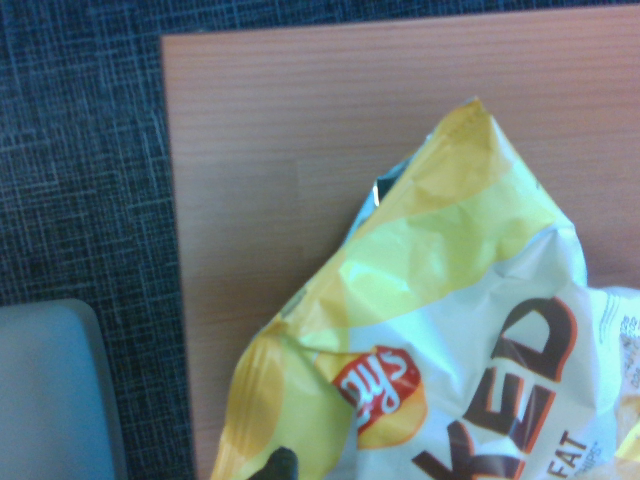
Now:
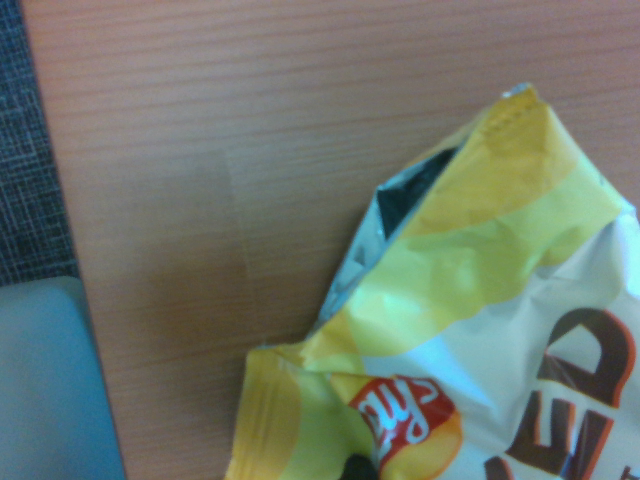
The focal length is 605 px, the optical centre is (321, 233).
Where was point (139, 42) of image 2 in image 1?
[243, 79]
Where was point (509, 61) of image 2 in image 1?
[504, 112]
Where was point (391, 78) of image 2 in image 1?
[420, 117]
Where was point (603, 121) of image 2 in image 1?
[570, 159]
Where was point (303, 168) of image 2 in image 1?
[352, 177]
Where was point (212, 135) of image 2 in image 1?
[288, 148]
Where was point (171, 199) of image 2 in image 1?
[253, 193]
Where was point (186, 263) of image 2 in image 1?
[259, 242]
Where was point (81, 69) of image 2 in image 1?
[199, 95]
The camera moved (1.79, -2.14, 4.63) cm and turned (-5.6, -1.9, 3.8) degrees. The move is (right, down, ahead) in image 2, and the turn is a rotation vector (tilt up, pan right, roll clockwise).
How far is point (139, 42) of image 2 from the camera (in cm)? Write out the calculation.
In image 1: (243, 79)
Lens distortion: small
Corrected for the turn = (243, 79) rotated by (5.6, 1.9, -3.8) degrees = (249, 20)
Shift in x = 249 - 139 = 110 px
Pixels from centre = 249 - 321 = -72 px
Depth = (focal length · move right - pixels from centre · move ahead) / shift = (605 · 1.79 - (-72) · 4.63) / 110 = (1082.95 - (-333.36)) / 110 = 1416.31 / 110 = 12.9 cm
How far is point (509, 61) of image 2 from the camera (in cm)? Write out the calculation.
In image 1: (504, 112)
Lens distortion: small
Corrected for the turn = (504, 112) rotated by (5.6, 1.9, -3.8) degrees = (520, 34)
Shift in y = 34 - 61 = -27 px
Pixels from centre = 34 - 233 = -199 px
Depth = (focal length · move down - pixels from centre · move ahead) / shift = (605 · (-2.14) - (-199) · 4.63) / (-27) = (-1294.7 - (-921.37)) / (-27) = -373.33 / (-27) = 13.8 cm
